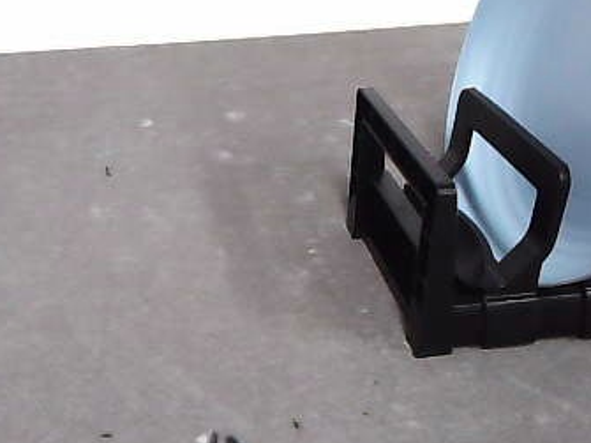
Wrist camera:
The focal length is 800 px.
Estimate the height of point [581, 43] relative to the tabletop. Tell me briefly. Its height is 95 mm.
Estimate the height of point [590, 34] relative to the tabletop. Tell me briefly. It's 100 mm up.
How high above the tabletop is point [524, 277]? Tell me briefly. It's 28 mm up.
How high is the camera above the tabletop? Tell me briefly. The camera is at 210 mm.
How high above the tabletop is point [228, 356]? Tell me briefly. It's 0 mm up.
